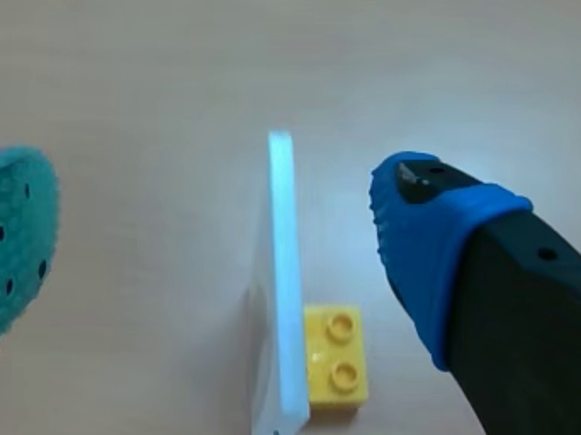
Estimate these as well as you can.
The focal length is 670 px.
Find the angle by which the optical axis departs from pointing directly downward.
22 deg.

